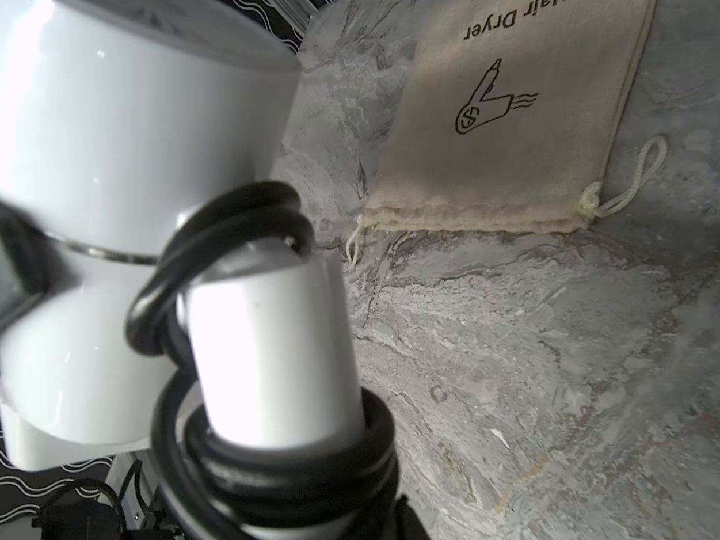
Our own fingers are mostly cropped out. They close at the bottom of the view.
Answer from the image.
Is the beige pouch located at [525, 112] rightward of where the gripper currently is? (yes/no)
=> yes
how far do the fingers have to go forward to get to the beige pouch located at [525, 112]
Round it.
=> 27cm
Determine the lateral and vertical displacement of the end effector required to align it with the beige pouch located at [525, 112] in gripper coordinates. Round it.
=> right by 15cm, up by 8cm
